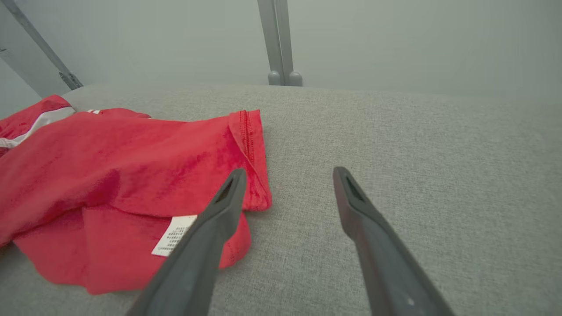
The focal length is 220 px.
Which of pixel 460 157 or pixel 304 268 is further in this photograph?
pixel 460 157

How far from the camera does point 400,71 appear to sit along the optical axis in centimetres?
53.3

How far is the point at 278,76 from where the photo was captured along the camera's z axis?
2.113 ft

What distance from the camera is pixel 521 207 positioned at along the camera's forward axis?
0.17 metres

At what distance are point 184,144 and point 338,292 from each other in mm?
175

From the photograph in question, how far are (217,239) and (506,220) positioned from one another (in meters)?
0.22

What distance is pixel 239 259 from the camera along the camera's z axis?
0.16m

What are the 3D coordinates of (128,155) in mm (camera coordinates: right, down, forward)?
(-145, -2, 204)

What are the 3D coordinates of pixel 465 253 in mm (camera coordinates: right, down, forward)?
(132, 69, 149)

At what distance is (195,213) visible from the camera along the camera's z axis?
0.557 feet

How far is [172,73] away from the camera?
0.77 metres

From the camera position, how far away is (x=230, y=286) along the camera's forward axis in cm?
15.6

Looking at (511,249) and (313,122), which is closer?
(511,249)

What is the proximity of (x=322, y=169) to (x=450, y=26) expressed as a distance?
47.9cm

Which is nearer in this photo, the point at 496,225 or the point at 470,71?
the point at 496,225

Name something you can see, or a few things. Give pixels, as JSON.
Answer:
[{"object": "label", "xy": [174, 235]}]

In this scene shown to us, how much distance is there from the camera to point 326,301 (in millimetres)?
143

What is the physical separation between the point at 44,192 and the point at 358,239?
260mm
